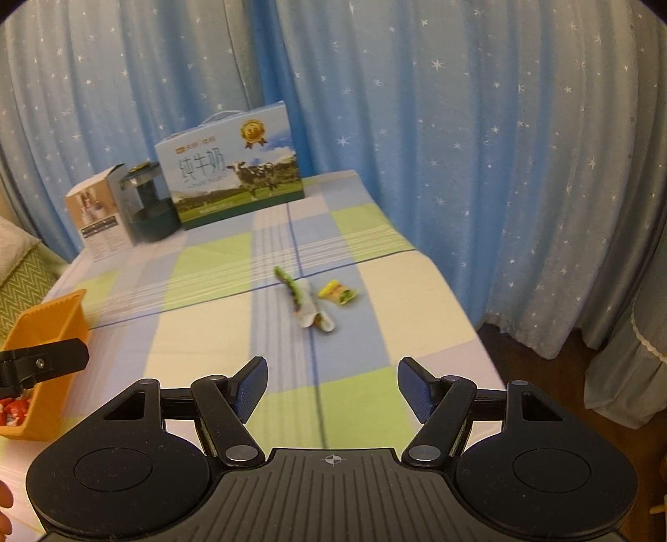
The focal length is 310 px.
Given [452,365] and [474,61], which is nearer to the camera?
[452,365]

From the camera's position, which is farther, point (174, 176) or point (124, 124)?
point (124, 124)

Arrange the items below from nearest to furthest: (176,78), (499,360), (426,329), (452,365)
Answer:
(452,365)
(426,329)
(176,78)
(499,360)

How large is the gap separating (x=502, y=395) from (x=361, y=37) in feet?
2.510

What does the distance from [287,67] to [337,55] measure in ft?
0.469

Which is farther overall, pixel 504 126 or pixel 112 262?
pixel 504 126

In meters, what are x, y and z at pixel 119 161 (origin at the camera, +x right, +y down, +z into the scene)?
(-0.726, -0.430, 0.808)

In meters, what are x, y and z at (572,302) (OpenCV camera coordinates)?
(0.816, 0.048, 0.837)

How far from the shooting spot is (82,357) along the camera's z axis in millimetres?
153

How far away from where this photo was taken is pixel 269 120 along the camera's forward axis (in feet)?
1.700

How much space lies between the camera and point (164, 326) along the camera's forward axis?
1.279 ft

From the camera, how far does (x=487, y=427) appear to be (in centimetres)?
20.7

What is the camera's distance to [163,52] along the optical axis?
0.576 m

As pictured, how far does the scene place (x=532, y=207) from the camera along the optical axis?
0.800 meters

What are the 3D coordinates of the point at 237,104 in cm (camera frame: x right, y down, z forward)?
(-22.7, -43.4, 62.0)

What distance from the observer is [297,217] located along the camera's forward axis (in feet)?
1.849

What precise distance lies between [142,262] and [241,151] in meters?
0.296

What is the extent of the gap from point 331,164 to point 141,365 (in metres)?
0.643

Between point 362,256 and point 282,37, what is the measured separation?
56.3 cm

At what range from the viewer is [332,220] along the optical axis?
1.740ft

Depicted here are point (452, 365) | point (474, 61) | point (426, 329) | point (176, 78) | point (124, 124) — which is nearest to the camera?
point (452, 365)

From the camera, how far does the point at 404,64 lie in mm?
575

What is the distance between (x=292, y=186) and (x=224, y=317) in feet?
1.095
